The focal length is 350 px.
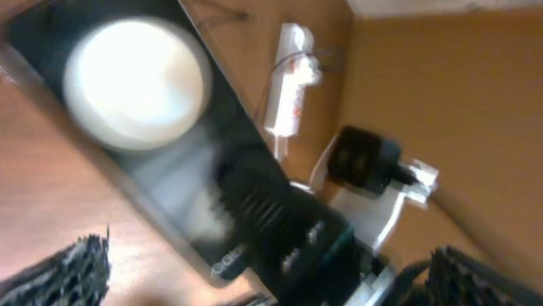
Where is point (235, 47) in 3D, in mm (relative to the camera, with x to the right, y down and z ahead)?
(-54, -161, 520)

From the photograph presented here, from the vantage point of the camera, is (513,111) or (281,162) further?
(513,111)

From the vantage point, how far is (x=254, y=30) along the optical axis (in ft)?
1.822

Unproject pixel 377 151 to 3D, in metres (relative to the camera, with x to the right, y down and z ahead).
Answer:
(0.069, -0.001, 0.226)

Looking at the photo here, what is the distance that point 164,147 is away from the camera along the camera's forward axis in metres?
0.164

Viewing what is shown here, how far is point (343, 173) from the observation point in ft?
0.793

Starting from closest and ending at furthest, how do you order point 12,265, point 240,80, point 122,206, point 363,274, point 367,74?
point 363,274 → point 12,265 → point 122,206 → point 240,80 → point 367,74

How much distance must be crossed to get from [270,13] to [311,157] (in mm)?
376

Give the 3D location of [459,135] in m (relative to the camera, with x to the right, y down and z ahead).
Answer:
(0.449, -0.042, 0.811)

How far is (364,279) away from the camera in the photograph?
19.5cm

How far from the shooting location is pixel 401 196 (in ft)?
0.741

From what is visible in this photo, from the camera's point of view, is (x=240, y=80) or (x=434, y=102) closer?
(x=240, y=80)

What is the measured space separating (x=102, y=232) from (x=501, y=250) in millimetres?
790

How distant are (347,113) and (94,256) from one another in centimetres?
93.4

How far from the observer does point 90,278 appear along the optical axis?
8.7cm

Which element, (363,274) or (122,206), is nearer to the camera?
(363,274)

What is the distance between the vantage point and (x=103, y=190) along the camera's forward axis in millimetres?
364

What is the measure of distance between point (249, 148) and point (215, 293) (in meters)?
0.465

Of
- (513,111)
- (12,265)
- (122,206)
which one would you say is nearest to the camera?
(12,265)

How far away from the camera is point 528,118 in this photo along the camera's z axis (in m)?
0.744

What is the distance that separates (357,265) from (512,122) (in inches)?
29.68

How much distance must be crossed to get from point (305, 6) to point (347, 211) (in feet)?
1.905

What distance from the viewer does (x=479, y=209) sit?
77.4 cm
